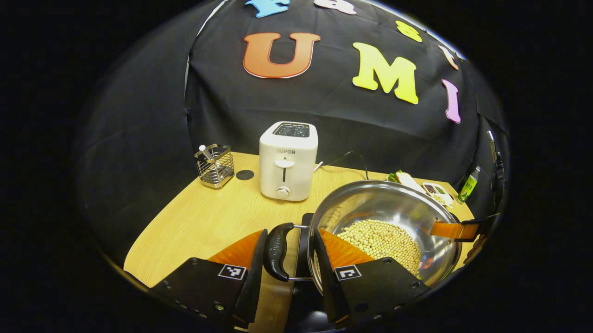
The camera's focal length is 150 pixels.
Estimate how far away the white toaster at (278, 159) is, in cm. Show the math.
True size ≈ 10.3 cm
Endpoints: (259, 158), (315, 163)
Size in pixels = √((315 − 259)² + (163 − 158)²) = 56 px
Depth = focal length × true size ÷ size in pixels = 150 × 10.3 ÷ 56 = 27.6 cm
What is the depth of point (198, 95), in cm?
45.6
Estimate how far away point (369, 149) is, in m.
0.560
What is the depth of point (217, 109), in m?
0.495
